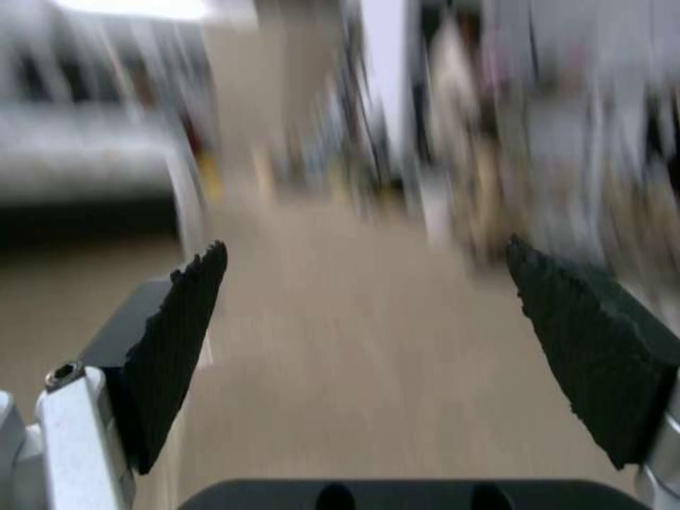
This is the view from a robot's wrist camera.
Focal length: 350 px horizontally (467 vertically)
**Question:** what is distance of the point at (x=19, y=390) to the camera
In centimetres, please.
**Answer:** 101.8

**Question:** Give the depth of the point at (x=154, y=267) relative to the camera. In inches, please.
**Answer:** 72.2

